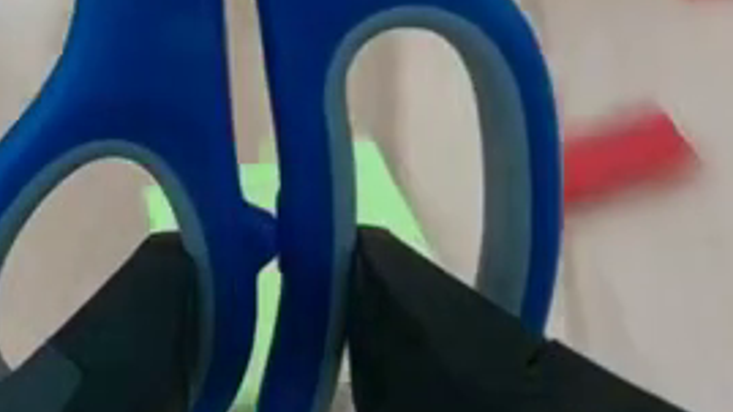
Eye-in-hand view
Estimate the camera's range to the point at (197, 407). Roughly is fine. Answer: Approximately 10 centimeters
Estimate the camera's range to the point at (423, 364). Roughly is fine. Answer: Approximately 8 centimeters
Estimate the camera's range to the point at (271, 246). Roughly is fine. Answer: Approximately 10 centimeters
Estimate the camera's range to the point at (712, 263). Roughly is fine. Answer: Approximately 26 centimeters
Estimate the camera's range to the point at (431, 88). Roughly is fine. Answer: Approximately 30 centimeters
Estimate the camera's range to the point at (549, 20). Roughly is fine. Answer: Approximately 31 centimeters
